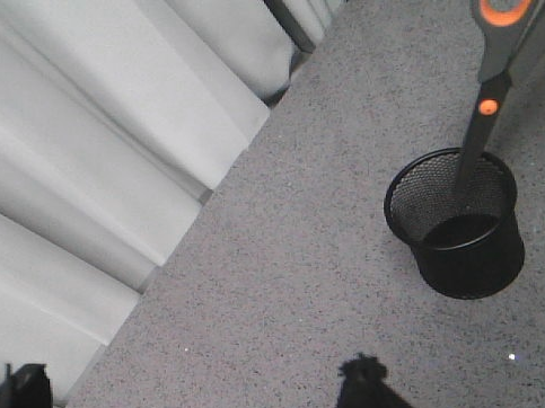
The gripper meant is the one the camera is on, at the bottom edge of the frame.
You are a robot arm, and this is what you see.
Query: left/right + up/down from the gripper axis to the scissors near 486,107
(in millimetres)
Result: You'd move 183 mm right and 32 mm up.
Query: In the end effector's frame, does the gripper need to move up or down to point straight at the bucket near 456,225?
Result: Shift down.
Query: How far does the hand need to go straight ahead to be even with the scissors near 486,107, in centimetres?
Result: About 25 cm along the axis.
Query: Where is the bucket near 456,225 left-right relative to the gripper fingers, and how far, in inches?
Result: That's 9 in right.
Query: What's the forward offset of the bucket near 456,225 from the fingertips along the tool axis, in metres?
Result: That'd be 0.37 m.
